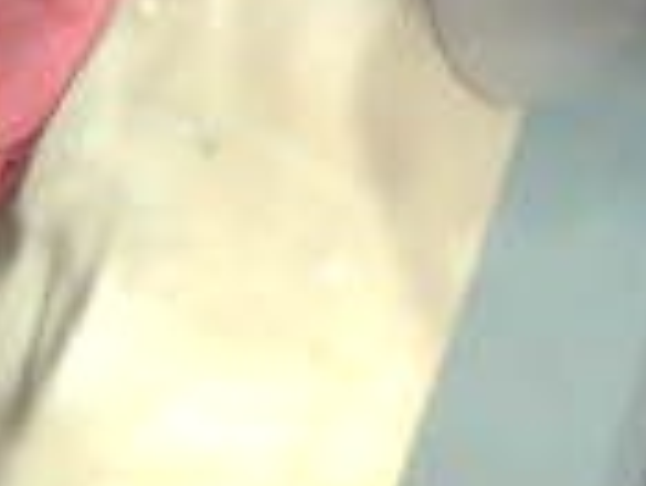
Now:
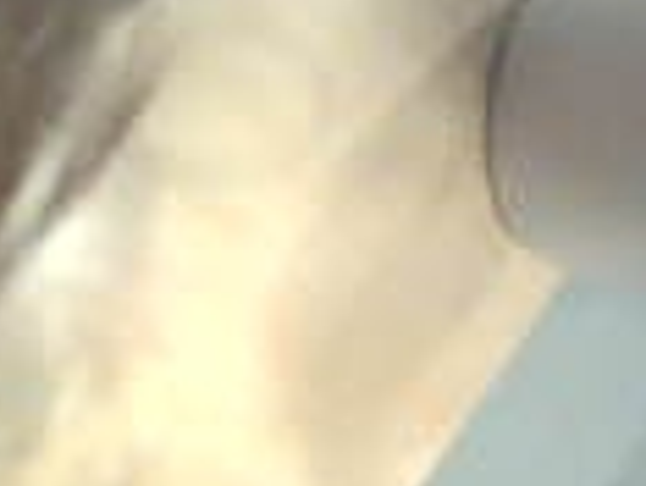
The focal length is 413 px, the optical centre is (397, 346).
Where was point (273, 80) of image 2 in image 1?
[336, 4]
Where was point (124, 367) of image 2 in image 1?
[290, 119]
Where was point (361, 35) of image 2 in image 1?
out of view
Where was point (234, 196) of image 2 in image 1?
[330, 48]
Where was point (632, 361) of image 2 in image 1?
[628, 243]
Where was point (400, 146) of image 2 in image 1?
[394, 33]
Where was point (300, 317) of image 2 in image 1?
[367, 111]
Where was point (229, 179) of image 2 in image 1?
[326, 41]
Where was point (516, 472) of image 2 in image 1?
[564, 368]
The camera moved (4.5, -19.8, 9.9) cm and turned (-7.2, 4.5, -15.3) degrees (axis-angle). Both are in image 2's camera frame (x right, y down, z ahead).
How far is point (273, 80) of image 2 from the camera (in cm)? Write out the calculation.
Same point in image 1: (336, 4)
Lens distortion: too large to triangulate
Depth ≈ 10.7 cm
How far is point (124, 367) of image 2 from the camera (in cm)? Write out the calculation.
Same point in image 1: (290, 119)
Lens distortion: too large to triangulate
Depth ≈ 11.8 cm
